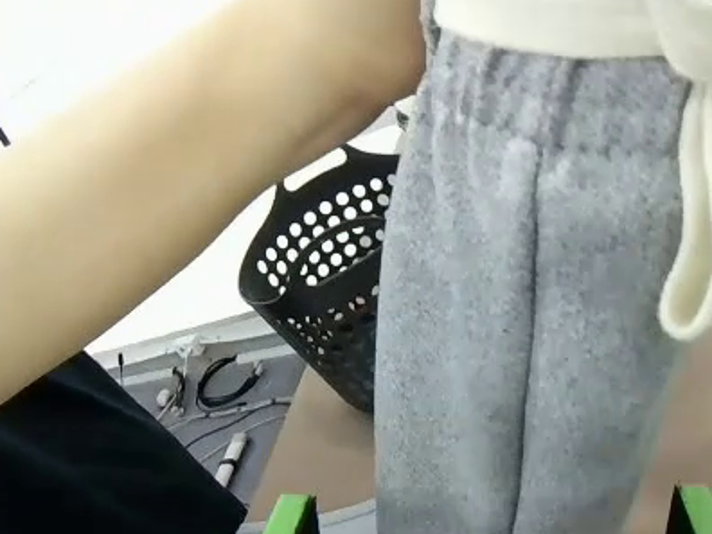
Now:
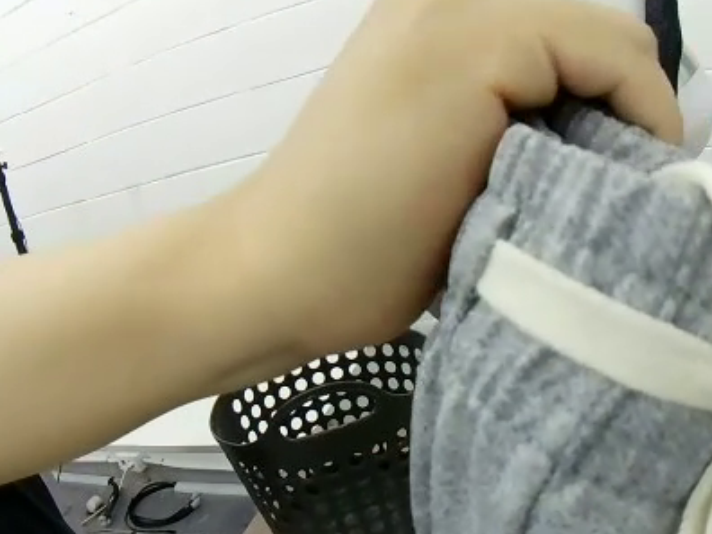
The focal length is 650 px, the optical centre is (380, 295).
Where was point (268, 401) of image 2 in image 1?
[291, 255]
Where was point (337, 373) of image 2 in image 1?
[350, 212]
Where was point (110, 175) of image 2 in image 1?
[98, 80]
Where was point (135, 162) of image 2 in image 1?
[119, 61]
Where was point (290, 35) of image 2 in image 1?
out of view
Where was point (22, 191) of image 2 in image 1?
[17, 122]
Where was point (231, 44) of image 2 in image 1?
out of view
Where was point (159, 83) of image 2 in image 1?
out of view
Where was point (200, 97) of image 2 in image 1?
out of view
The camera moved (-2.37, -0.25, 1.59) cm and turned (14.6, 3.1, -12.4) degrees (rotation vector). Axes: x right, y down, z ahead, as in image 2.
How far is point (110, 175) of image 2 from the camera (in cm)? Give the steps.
In image 1: (98, 80)
Lens distortion: too large to triangulate
Estimated depth ≈ 191.6 cm
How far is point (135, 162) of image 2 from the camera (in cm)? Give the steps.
In image 1: (119, 61)
Lens distortion: too large to triangulate
Estimated depth ≈ 187.9 cm
